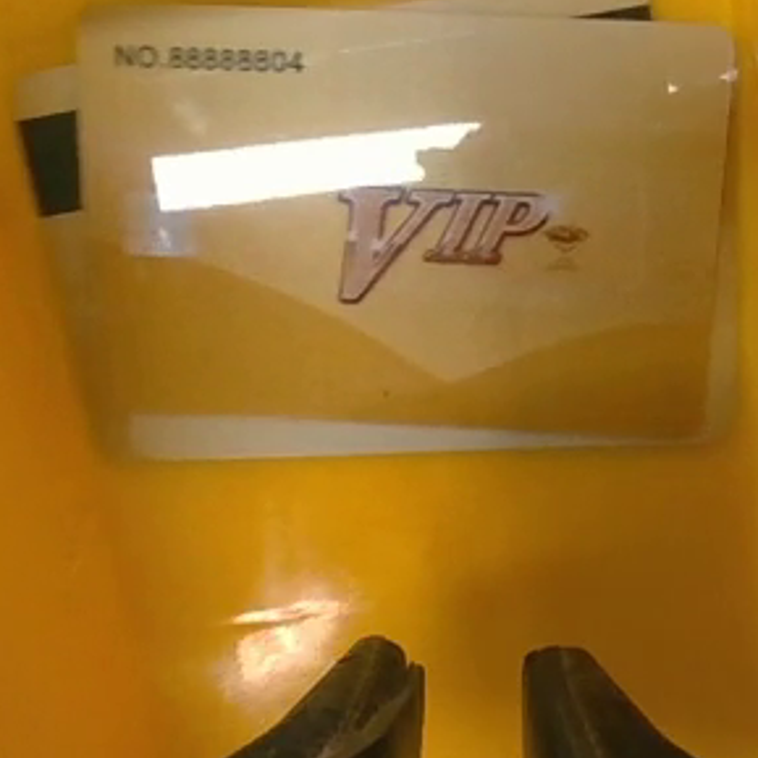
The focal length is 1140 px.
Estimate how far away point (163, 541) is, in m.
0.168
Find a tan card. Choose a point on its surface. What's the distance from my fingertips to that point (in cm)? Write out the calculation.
Where the fingertips would meet: at (467, 669), depth ~ 14.9 cm
Tan card: at (407, 192), depth ~ 15.2 cm
Ahead = object depth - fingertip depth = 15.2 - 14.9 = 0.3 cm
Right of the fingertips ~ -0.8 cm
Down from the fingertips ~ -6.4 cm
Total distance = sqrt(ahead**2 + right**2 + down**2) = sqrt(0.3**2 + (-0.8)**2 + (-6.4)**2) = 6.5 cm
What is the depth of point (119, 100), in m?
0.150
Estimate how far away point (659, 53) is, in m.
0.146
